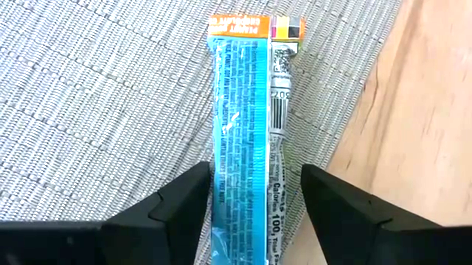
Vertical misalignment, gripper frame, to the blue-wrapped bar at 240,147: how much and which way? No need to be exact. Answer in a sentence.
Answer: In the gripper's frame, the blue-wrapped bar at 240,147 sits relative to its pointing line, up or down, at 2 centimeters up.
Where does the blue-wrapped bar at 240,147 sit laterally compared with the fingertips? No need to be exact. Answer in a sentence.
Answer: The left/right displacement of the blue-wrapped bar at 240,147 relative to the tool tip is 1 centimeter left.
